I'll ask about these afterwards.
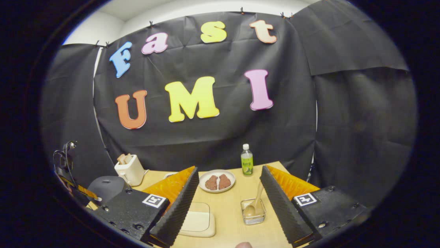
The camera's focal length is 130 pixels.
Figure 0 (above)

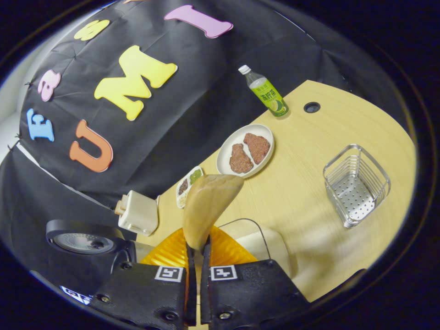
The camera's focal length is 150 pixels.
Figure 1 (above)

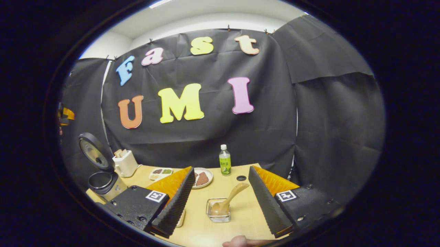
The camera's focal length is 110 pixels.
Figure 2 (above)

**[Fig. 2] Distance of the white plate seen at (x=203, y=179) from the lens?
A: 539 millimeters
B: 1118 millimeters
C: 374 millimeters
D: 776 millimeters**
A

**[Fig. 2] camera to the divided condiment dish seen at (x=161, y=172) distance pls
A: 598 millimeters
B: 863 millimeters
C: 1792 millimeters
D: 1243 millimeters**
A

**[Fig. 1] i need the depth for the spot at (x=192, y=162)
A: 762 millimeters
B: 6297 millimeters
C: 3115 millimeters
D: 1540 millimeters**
A

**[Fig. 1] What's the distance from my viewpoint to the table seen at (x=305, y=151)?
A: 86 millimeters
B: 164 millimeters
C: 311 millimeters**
C

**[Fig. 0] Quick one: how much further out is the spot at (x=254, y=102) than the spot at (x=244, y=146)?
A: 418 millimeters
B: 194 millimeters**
B

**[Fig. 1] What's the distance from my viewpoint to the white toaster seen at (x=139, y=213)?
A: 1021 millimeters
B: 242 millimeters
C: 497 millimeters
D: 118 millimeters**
C

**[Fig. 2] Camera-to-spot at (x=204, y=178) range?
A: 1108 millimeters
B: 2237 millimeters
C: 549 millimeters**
C

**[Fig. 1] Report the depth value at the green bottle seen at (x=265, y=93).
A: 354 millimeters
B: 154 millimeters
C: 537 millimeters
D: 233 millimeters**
A

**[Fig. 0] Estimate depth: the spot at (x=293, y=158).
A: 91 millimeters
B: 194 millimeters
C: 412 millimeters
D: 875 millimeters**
D

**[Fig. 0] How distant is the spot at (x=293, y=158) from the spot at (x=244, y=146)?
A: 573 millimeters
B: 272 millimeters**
A

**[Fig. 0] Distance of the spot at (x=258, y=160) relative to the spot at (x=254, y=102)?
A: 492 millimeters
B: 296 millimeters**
A

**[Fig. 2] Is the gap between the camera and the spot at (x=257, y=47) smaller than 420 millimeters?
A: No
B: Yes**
A

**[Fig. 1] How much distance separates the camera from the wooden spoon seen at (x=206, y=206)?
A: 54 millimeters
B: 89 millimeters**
B

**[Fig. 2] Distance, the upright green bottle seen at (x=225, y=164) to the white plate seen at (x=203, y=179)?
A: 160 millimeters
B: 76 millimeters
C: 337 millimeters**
A

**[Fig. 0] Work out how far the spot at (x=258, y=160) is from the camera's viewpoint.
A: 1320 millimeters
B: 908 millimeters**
B

